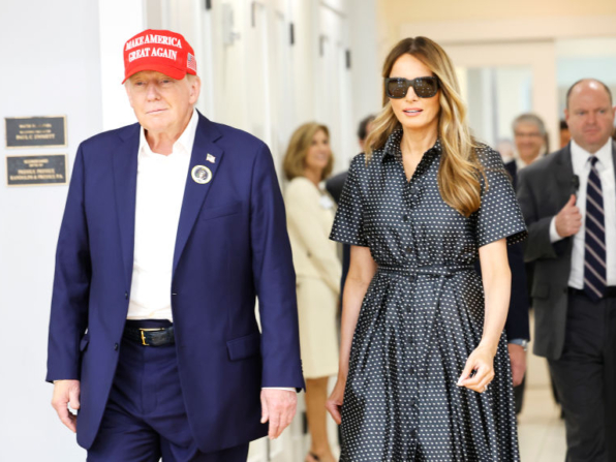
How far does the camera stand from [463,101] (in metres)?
5.67

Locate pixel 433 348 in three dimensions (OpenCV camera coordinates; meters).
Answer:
(0.32, 0.30, 5.51)

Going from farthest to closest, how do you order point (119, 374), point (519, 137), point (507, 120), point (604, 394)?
point (507, 120), point (519, 137), point (604, 394), point (119, 374)

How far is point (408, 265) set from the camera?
5.67 meters

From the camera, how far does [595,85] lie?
8592 mm

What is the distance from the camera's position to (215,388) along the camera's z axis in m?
5.44

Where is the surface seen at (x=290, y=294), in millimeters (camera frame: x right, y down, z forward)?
(-44, 161, 5574)

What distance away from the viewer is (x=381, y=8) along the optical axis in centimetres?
1749

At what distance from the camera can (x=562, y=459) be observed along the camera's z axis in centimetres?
1196

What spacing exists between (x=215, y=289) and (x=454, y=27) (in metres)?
14.6

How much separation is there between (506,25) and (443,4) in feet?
1.99

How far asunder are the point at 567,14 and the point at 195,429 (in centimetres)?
1504

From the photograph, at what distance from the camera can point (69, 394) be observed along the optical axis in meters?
5.62

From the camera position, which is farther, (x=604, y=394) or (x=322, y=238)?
(x=322, y=238)

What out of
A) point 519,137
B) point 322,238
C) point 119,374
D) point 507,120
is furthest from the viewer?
point 507,120

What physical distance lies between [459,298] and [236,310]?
22.5 inches

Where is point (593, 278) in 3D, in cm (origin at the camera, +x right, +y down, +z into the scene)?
(108, 18, 822)

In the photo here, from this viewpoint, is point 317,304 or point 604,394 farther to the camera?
point 317,304

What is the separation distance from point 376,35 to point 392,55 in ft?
34.1

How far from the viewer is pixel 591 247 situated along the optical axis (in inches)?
327

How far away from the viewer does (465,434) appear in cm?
545

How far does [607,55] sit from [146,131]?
20.9m

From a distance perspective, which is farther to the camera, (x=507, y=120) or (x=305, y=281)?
(x=507, y=120)
